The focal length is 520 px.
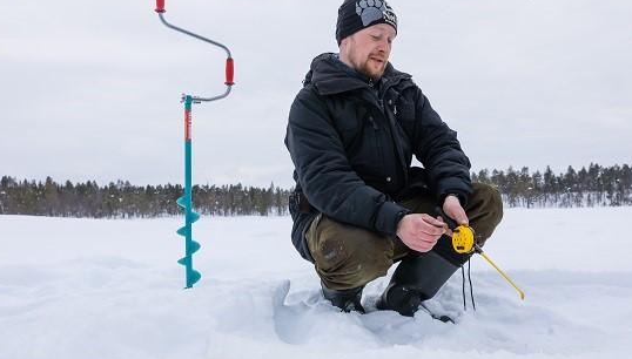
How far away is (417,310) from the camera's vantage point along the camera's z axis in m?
2.52

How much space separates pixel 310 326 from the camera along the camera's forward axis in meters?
2.20

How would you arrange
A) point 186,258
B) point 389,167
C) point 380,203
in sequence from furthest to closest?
point 186,258, point 389,167, point 380,203

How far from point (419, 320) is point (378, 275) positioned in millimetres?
315

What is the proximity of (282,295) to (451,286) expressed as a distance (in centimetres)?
102

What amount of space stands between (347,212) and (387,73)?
0.92m

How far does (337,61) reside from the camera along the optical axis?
8.63 ft

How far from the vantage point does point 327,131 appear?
2.45 metres

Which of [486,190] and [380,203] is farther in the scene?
[486,190]

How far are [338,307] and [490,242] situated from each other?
3517mm

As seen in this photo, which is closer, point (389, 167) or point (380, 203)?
point (380, 203)

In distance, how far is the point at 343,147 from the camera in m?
2.54

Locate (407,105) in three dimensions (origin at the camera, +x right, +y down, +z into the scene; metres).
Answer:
(0.48, -0.40, 2.72)

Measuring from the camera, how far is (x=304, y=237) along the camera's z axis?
257cm

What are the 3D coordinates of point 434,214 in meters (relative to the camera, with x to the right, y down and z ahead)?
(0.62, 0.18, 2.68)

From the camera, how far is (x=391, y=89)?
2.66m

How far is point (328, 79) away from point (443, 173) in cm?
74

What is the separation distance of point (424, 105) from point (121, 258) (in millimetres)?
2738

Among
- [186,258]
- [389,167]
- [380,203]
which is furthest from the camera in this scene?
[186,258]

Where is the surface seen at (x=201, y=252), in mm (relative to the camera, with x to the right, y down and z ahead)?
(-1177, 755, 5381)

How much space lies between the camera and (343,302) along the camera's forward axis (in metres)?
2.53

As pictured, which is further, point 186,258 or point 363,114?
point 186,258

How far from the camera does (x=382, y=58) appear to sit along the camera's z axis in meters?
2.63
